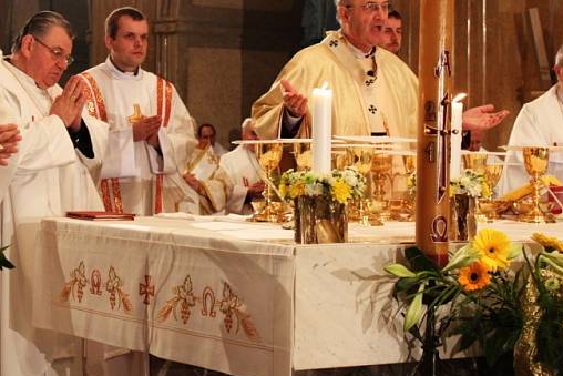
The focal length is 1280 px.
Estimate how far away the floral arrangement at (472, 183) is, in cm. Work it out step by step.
Opposite edges: (449, 185), (487, 185)
Actual size: about 9.8 cm
Size in pixels = 487 - 449 = 38 px
Depth = focal length * actual size / size in pixels = 1280 * 9.8 / 38 = 330.1 cm
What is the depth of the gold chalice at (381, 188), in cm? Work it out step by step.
Opposite edges: (382, 153), (375, 225)
Actual size: about 22.1 cm
Size in pixels = sqrt((382 - 375)^2 + (225 - 153)^2) = 72 px
Depth = focal length * actual size / size in pixels = 1280 * 22.1 / 72 = 392.9 cm
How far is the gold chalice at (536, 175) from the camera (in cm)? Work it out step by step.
Opposite edges: (535, 146), (540, 223)
Actual size: about 24.3 cm
Size in pixels = sqrt((540 - 535)^2 + (223 - 146)^2) = 77 px
Depth = focal length * actual size / size in pixels = 1280 * 24.3 / 77 = 403.9 cm
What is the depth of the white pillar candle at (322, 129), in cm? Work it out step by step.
Opposite edges: (321, 85), (321, 175)
Actual size: about 23.2 cm
Size in pixels = 175 - 85 = 90 px
Depth = focal length * actual size / size in pixels = 1280 * 23.2 / 90 = 330.0 cm
